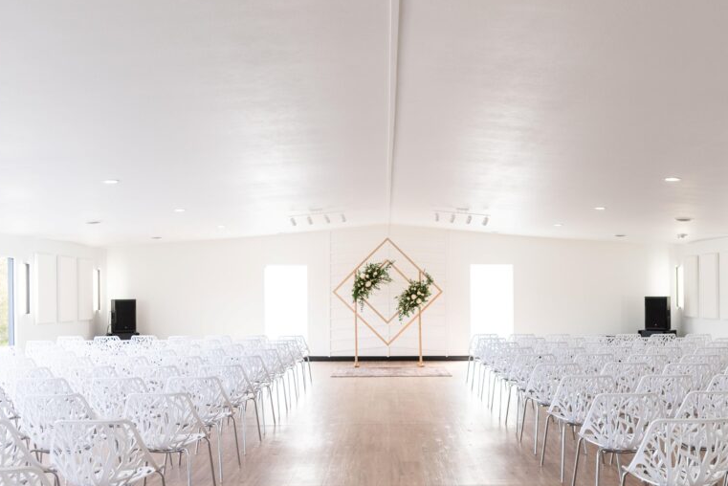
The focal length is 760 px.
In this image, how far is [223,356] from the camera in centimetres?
929

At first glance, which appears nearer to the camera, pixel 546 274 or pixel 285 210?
pixel 285 210

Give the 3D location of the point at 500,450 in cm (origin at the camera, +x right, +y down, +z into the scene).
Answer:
(141, 213, 763)

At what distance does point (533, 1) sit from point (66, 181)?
22.7 ft

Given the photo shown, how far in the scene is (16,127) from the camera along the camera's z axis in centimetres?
649

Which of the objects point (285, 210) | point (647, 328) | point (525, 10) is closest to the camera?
point (525, 10)

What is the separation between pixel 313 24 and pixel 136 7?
1.08m

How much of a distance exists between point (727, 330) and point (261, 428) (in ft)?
36.7

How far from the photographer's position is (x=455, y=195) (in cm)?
1248

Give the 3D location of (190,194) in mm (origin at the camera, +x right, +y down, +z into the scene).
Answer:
(-2498, -686, 11209)

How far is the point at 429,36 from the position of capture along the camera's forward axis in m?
4.84

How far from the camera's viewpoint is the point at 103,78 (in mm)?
5238

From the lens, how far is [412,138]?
817 cm

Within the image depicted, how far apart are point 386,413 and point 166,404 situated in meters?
5.27

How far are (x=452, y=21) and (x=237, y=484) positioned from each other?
4.16 meters

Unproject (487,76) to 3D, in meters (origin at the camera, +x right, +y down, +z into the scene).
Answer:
(0.88, -1.18, 5.45)

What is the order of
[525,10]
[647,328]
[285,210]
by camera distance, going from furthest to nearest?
[647,328] → [285,210] → [525,10]

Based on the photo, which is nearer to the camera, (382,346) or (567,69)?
(567,69)

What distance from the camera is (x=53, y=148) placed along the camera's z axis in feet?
24.3

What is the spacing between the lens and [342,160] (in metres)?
9.55

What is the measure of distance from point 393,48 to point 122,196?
6.78 metres

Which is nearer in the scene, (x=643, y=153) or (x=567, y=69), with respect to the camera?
(x=567, y=69)

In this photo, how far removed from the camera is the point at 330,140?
8250 millimetres
